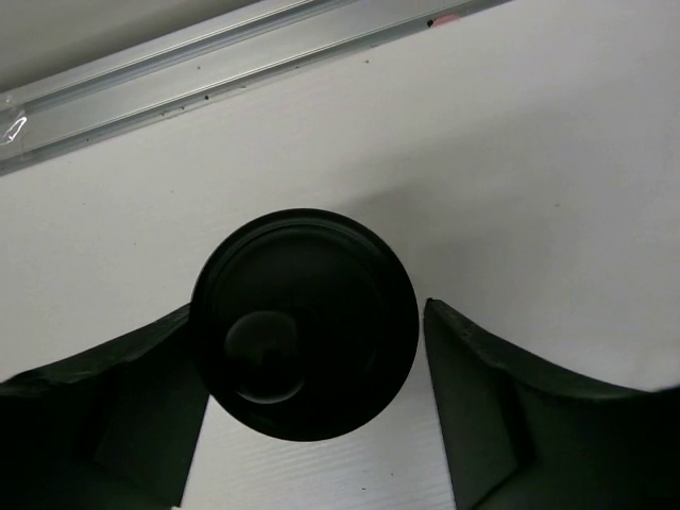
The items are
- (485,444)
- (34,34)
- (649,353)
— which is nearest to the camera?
(485,444)

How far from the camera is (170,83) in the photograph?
0.755 feet

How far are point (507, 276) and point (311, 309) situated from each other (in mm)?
136

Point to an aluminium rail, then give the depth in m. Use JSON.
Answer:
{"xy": [213, 64], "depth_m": 0.228}

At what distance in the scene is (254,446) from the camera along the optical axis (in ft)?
0.720

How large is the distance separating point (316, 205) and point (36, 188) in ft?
0.531

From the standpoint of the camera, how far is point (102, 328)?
23.0 centimetres

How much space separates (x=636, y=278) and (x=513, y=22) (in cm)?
14.3

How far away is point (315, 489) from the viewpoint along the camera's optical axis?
216 millimetres

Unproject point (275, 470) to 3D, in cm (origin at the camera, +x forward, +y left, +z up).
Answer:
(21.8, 3.4, -11.1)

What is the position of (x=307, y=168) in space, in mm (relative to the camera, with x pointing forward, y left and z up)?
(221, 17, 48)

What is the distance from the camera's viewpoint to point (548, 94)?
0.685 ft

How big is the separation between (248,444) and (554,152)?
218mm

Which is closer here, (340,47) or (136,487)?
(136,487)

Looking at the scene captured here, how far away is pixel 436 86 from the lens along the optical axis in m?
0.215

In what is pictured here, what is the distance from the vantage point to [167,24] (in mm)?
232

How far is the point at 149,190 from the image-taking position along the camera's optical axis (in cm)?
22.9

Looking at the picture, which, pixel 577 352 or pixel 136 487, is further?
pixel 577 352
